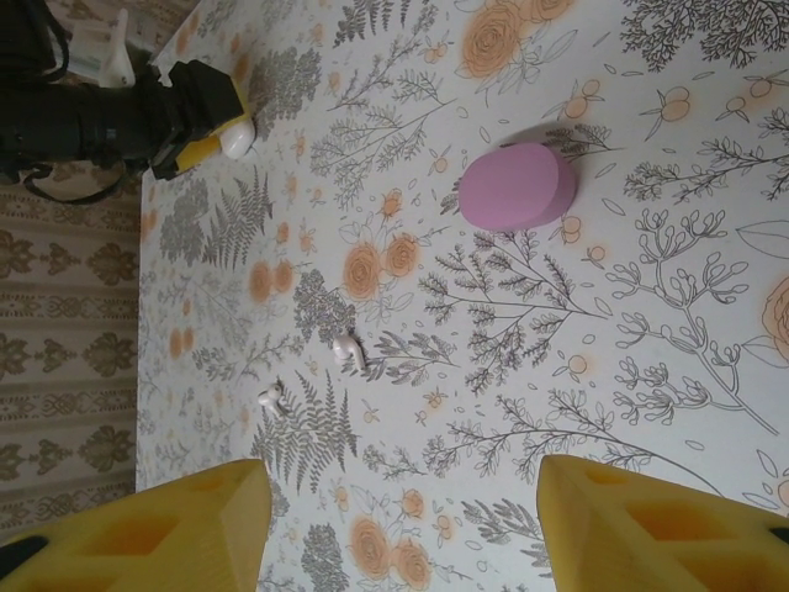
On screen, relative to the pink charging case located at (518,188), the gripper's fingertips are lower.
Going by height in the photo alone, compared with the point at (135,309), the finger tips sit lower.
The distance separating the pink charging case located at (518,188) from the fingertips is 179 mm.
